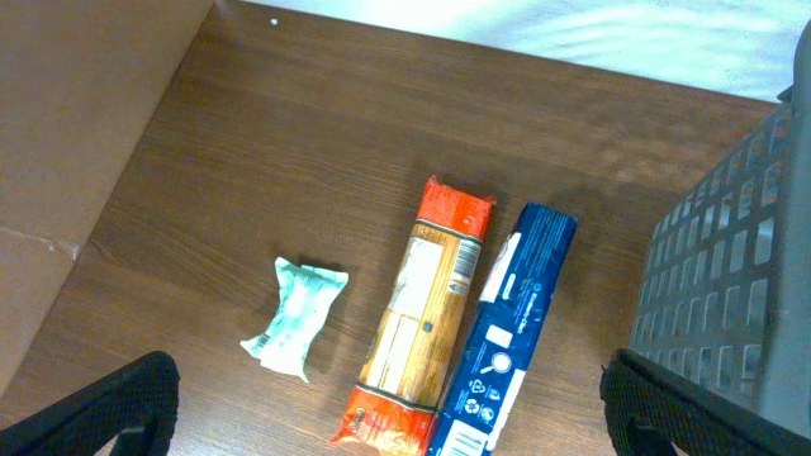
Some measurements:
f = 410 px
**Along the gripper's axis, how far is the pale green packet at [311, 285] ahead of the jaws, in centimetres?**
30.5 cm.

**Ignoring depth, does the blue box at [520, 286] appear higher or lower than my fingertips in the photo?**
Higher.

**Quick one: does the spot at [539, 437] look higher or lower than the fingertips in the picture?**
Lower.

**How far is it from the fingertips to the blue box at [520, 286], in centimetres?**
31.4 cm.

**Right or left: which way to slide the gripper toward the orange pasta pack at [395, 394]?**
Left.

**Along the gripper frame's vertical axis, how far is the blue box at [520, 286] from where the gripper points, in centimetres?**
Down: 14.9 cm.

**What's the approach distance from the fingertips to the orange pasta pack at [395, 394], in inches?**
8.7 in.

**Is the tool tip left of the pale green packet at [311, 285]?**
No.

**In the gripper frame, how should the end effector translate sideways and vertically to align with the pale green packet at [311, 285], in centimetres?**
Left: 10.4 cm and down: 18.1 cm.

